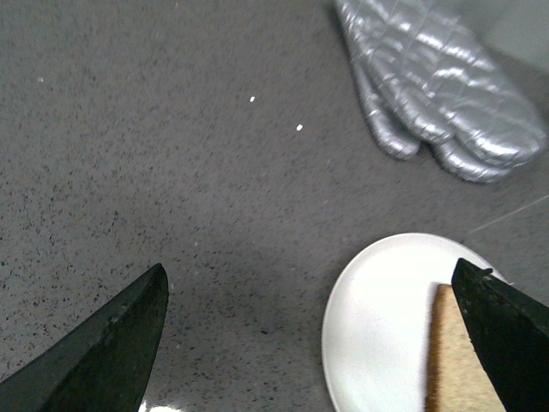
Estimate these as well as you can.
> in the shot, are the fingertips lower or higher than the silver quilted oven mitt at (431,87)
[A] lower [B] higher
A
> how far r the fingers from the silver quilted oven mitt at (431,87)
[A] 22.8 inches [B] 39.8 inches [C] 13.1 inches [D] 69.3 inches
C
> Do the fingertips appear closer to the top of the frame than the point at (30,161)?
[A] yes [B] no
B
